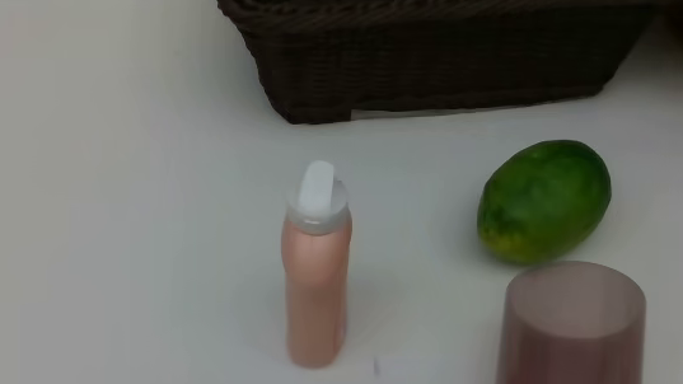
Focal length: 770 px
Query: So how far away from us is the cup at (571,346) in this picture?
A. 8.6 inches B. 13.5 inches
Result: B
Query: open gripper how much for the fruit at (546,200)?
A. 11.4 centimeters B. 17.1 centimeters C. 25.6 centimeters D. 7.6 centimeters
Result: D
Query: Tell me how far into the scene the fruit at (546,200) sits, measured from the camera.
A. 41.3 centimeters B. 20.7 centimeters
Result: A
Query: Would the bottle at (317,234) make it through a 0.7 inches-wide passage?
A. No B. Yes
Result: A
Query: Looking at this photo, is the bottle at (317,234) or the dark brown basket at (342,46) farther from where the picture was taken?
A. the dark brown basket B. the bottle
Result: A
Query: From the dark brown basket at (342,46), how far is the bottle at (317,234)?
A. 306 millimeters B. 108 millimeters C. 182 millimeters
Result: C
